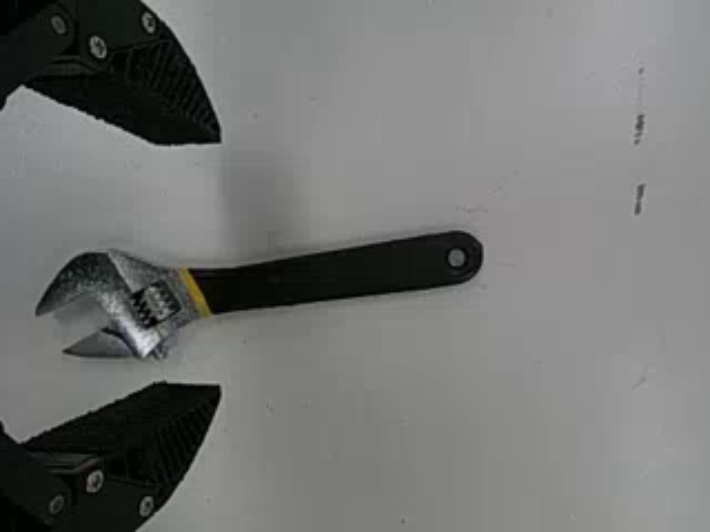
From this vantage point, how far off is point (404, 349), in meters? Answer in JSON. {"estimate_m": 0.233}
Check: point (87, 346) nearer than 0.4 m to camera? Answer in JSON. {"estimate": true}
